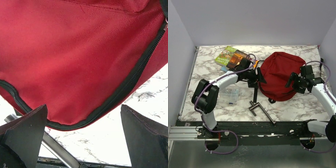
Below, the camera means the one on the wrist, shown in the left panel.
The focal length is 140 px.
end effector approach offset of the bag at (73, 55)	90 mm
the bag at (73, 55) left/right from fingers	left: 16 mm
